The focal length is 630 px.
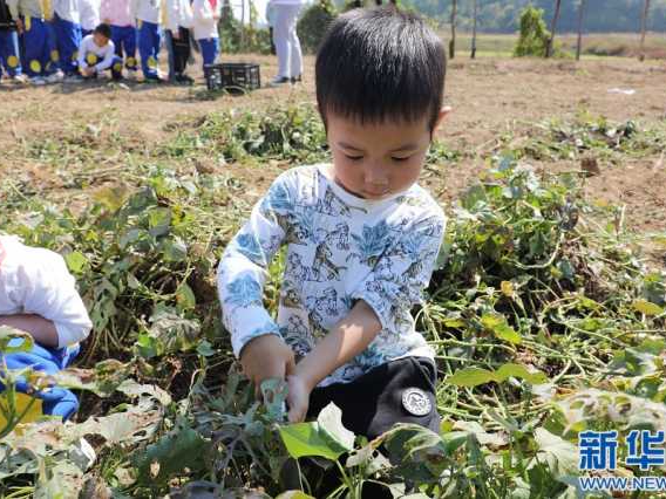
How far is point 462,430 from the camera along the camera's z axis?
112 centimetres

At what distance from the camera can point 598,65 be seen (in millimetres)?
11637

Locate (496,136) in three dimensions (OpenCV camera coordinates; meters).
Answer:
(1.20, -0.83, 4.61)

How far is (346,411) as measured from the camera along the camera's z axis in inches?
55.3

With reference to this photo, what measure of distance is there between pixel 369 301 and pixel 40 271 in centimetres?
79

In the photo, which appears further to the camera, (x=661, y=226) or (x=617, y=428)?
(x=661, y=226)

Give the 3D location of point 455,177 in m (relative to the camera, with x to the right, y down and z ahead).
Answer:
(0.70, -0.41, 3.58)

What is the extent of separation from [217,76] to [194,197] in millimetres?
4923

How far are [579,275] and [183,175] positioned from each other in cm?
189

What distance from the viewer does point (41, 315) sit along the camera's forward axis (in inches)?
59.7

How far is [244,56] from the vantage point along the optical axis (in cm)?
1279

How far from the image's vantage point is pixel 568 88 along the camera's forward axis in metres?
8.28

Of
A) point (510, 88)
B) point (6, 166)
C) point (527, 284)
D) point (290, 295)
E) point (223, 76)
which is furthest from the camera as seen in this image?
point (510, 88)

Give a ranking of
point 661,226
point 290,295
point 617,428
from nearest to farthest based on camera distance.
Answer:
point 617,428 → point 290,295 → point 661,226

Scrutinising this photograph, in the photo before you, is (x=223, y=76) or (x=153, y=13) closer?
(x=223, y=76)

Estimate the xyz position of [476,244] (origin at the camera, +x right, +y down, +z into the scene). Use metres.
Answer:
(0.50, -0.02, 2.21)

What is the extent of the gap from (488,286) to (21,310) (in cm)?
146

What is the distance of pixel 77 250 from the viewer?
2057 mm

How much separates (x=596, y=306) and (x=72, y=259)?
1.66m

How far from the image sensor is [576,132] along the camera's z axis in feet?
15.3

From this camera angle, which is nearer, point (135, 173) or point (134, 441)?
point (134, 441)

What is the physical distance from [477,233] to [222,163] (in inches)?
80.4

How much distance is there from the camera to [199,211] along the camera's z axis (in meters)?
2.22
